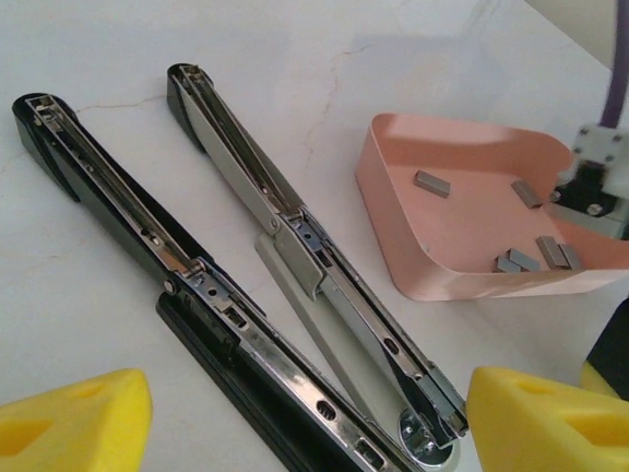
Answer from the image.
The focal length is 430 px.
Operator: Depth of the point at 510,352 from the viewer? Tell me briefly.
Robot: The point at 510,352 sits about 260 millimeters away.
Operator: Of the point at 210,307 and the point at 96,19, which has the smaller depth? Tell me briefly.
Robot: Going with the point at 210,307.
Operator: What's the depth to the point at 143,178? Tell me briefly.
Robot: 254 millimeters or so.
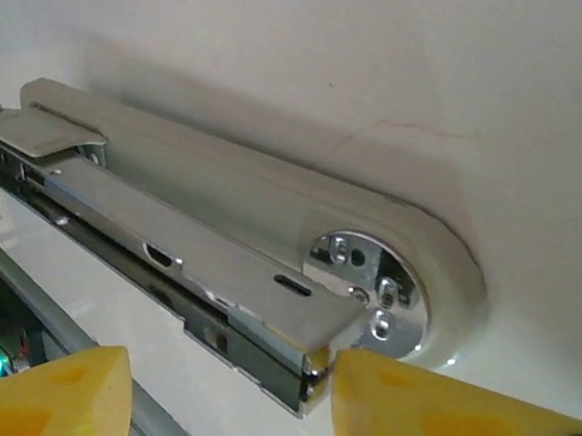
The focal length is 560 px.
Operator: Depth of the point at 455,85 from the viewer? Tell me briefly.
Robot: The point at 455,85 sits about 96 millimeters away.
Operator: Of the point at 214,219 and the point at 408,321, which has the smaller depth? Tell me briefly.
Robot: Going with the point at 408,321.
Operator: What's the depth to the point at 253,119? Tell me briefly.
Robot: 134 millimeters or so.
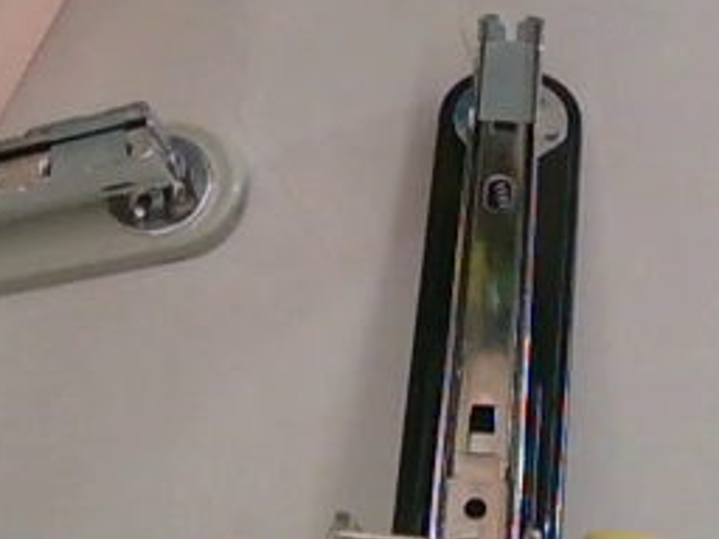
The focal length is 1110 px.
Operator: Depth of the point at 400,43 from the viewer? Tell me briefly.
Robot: The point at 400,43 sits about 301 millimeters away.
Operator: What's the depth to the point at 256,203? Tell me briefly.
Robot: 291 millimeters or so.
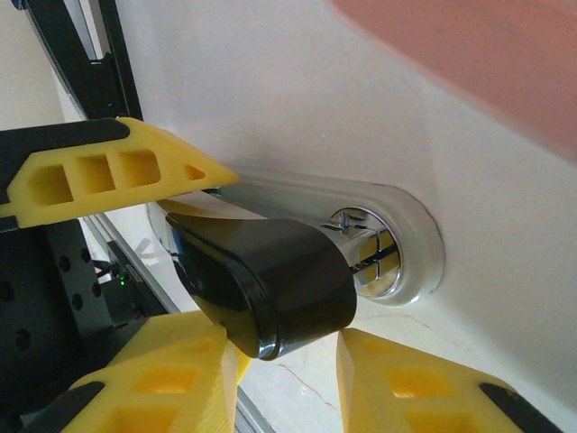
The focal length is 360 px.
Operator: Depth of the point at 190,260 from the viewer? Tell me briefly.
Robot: The point at 190,260 sits about 92 millimeters away.
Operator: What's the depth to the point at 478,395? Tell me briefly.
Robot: 60 millimeters or so.
